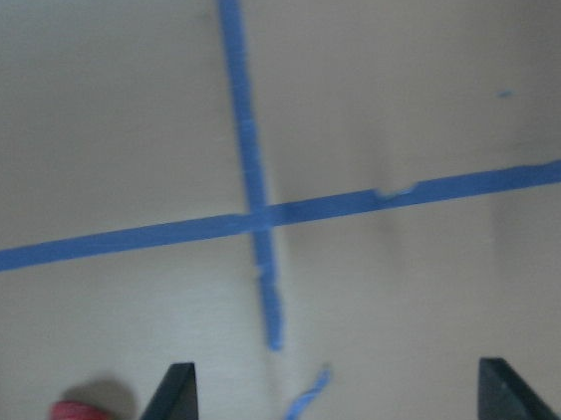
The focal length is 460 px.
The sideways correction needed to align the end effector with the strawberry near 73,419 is 0.121 m to the left.
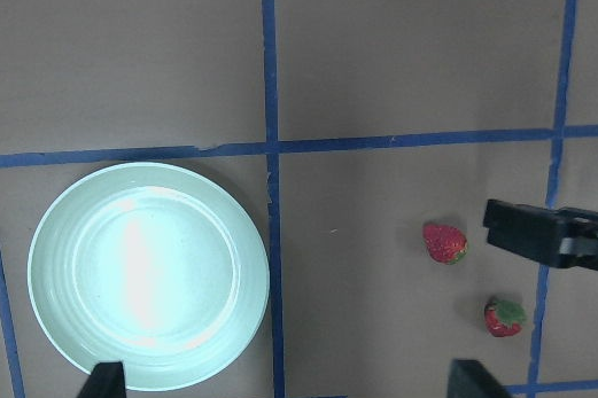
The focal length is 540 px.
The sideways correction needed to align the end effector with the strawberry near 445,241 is 0.146 m to the right.
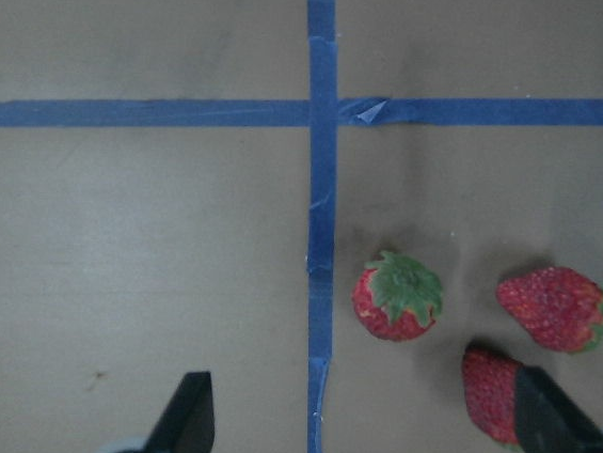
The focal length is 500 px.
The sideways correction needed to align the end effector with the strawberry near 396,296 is 0.014 m to the right.
